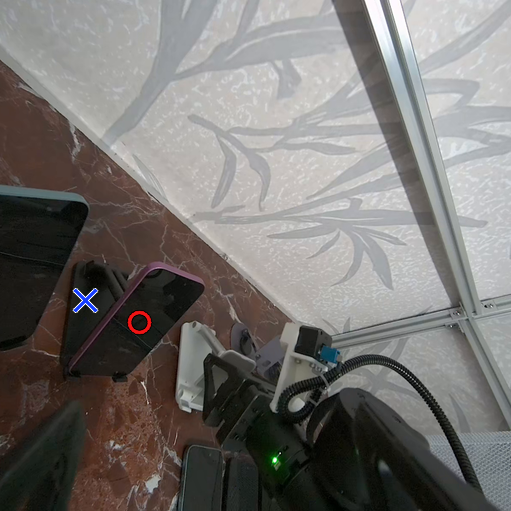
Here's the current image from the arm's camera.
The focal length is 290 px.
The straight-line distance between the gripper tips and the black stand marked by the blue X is 28.8 cm.
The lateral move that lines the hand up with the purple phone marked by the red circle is 7.5 cm left.
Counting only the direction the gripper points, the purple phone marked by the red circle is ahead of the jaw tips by 16.0 cm.
